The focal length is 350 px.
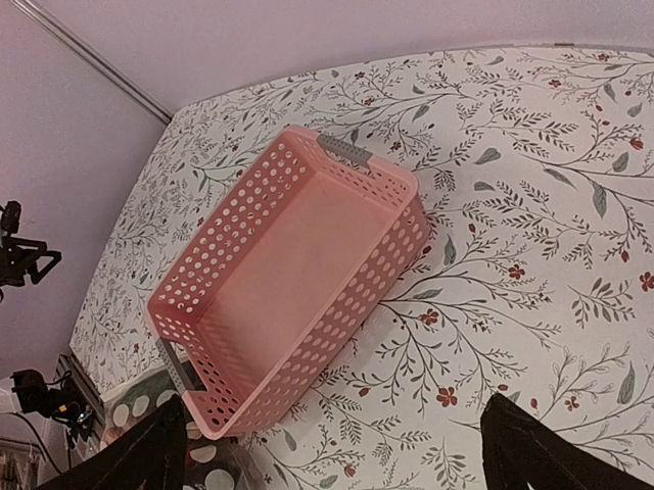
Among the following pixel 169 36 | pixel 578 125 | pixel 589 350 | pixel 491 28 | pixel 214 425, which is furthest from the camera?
pixel 169 36

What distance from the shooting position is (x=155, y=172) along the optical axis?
2.516ft

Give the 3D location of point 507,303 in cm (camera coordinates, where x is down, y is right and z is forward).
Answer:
(5.3, 15.7, 27.6)

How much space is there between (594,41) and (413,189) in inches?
14.67

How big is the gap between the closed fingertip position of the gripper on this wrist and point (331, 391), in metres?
0.250

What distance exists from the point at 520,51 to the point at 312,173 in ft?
1.110

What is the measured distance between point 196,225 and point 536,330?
20.41 inches

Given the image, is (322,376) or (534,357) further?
(322,376)

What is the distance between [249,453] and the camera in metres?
0.336

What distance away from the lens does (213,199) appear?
1.870 ft

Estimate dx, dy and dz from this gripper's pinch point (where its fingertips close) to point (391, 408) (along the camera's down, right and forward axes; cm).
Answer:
(9.8, 5.6, 19.6)

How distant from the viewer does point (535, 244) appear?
0.282 metres

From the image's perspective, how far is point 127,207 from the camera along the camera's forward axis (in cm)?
77.4

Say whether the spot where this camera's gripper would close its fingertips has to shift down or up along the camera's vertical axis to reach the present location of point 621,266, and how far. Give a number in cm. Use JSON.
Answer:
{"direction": "up", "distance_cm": 3.1}

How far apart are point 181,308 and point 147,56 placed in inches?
25.06

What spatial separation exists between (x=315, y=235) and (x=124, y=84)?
2.543ft

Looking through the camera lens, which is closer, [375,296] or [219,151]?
[375,296]

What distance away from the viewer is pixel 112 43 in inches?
25.33

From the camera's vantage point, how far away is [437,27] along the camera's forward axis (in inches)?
16.94

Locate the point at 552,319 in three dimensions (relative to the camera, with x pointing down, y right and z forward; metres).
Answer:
(0.065, 0.190, 0.250)

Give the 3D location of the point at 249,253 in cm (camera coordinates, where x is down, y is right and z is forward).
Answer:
(1.4, -10.4, 45.2)

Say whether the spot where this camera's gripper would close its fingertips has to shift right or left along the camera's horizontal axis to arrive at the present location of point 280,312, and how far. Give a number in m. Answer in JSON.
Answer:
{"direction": "left", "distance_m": 0.057}

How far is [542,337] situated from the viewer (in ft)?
0.815

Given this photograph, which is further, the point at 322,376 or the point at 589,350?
the point at 322,376

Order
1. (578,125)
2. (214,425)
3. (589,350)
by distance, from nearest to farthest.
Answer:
(589,350) → (214,425) → (578,125)

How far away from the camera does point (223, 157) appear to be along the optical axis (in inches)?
24.06

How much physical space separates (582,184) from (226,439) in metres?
0.467
